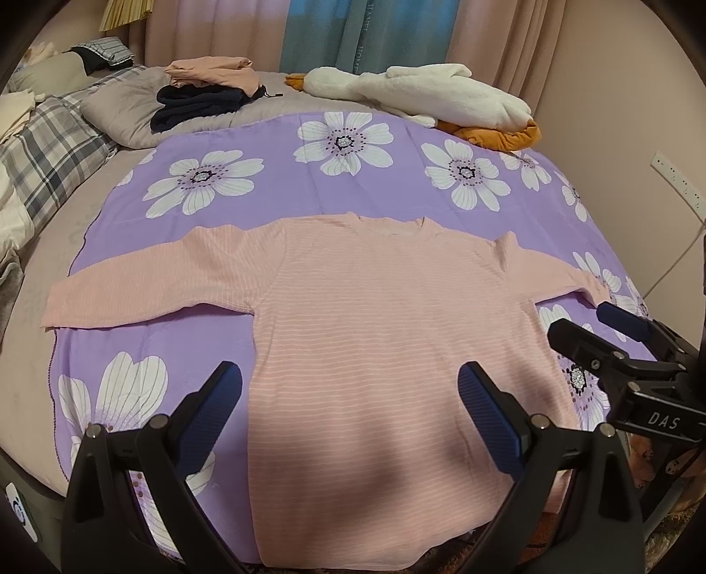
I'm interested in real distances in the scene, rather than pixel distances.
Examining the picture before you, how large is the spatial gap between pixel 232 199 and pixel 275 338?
0.275 m

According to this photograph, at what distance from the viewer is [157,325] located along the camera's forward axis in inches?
9.44

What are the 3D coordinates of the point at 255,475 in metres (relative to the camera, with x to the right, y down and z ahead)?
(-0.079, 0.149, 0.170)

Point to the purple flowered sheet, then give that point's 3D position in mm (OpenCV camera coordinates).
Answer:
(282, 145), at (-164, -330, 546)

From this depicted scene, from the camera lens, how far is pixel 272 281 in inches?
11.89

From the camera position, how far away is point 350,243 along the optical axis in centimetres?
36.8

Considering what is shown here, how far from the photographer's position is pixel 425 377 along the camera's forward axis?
10.01 inches

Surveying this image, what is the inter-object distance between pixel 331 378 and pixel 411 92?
762 mm

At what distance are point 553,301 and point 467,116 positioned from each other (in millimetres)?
570

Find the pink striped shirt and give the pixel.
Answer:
(388, 353)

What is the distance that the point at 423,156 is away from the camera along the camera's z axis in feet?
1.868

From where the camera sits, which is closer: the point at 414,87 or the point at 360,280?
the point at 360,280

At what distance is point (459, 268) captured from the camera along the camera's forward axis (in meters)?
0.370

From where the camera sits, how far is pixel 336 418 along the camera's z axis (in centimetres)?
21.5

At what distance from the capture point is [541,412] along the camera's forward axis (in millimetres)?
238

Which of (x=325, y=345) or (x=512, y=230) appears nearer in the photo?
(x=325, y=345)

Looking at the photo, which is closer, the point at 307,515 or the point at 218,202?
the point at 307,515

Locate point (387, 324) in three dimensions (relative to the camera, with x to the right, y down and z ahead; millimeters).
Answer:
(36, 38, 291)

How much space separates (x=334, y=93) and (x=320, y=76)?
3.84 inches
